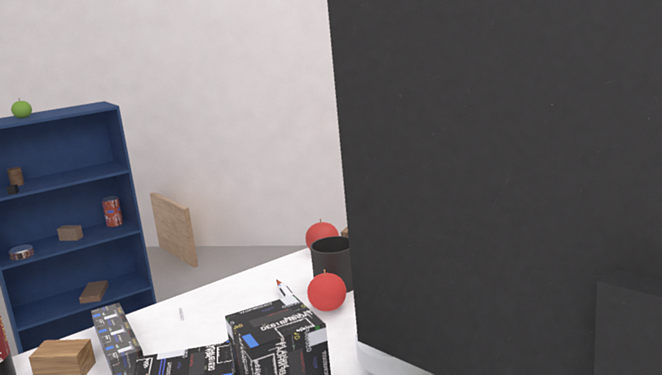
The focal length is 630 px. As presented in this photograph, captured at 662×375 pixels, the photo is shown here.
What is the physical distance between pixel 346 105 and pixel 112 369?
0.535m

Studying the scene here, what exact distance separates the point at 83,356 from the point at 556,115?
2.435 ft

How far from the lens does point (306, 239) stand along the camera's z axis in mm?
1236

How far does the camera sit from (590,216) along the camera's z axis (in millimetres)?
458

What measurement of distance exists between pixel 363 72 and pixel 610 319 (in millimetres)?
293

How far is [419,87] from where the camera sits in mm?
539

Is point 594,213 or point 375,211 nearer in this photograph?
point 594,213

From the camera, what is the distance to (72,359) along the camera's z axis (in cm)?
88.5

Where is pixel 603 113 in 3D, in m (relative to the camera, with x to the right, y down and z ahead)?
(0.186, -0.050, 0.432)

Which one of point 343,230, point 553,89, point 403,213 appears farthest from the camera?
point 343,230

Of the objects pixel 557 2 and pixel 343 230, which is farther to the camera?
pixel 343 230

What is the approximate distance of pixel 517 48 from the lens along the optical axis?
1.524 feet

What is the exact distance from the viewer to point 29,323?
8.144 ft

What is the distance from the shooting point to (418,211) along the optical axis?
57.8 centimetres

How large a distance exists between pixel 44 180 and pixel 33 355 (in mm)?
1805

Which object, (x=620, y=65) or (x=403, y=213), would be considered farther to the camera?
(x=403, y=213)

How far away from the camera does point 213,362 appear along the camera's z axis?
0.850m

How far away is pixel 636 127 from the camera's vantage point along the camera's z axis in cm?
41.8

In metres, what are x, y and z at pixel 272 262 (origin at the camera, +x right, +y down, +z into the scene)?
(-0.115, 0.147, 1.233)

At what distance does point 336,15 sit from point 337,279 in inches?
20.63

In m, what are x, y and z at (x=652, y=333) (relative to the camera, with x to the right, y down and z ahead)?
(0.214, 0.097, 0.421)

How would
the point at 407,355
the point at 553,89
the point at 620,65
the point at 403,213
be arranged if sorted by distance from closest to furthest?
the point at 620,65 → the point at 553,89 → the point at 403,213 → the point at 407,355

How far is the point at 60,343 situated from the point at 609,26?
32.90 inches
